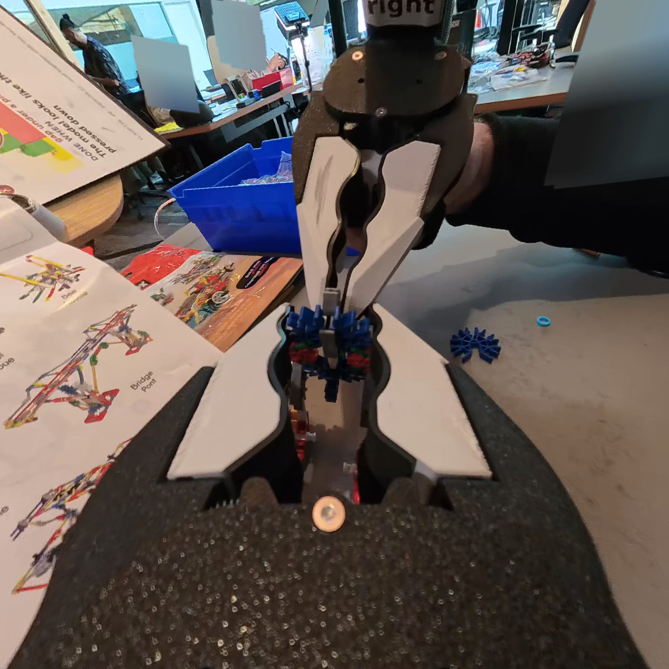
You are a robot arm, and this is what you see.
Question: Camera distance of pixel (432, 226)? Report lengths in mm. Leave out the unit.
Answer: 162

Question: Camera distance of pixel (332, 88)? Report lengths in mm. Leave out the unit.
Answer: 149

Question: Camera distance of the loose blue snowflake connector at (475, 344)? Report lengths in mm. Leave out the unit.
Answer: 237

